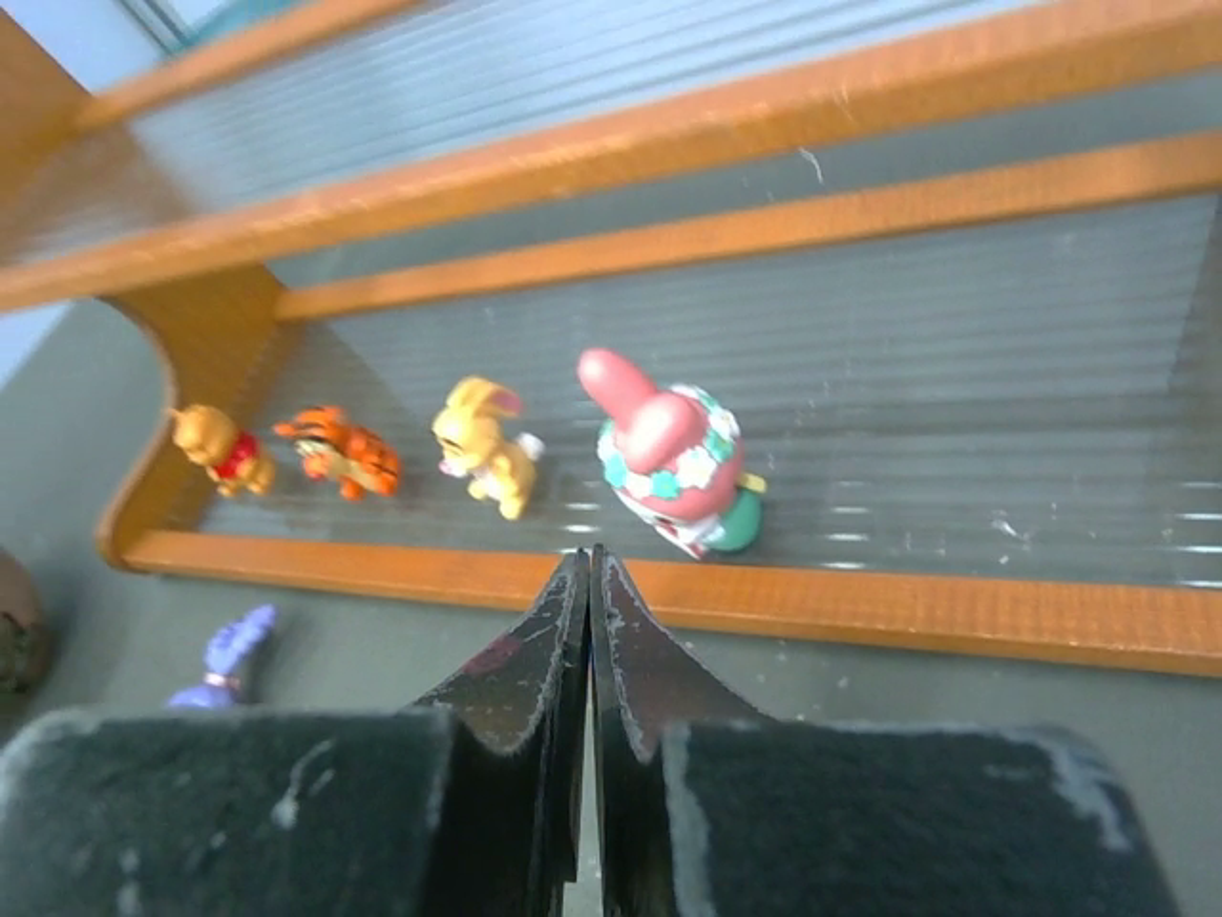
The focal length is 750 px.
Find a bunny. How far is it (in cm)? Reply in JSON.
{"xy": [472, 444], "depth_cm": 27.0}
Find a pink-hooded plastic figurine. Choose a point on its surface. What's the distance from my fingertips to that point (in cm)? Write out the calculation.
Where the fingertips would meet: pixel (592, 566), depth ~ 14.9 cm
Pink-hooded plastic figurine: pixel (669, 440), depth ~ 20.6 cm
Forward = object depth - fingertip depth = 20.6 - 14.9 = 5.7 cm
Right of the fingertips ~ 2.0 cm
Down from the fingertips ~ -2.7 cm
Distance = sqrt(forward**2 + right**2 + down**2) = sqrt(5.7**2 + 2.0**2 + (-2.7)**2) = 6.6 cm
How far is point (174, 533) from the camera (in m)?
0.376
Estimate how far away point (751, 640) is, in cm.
24.6
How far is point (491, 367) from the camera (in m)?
0.368
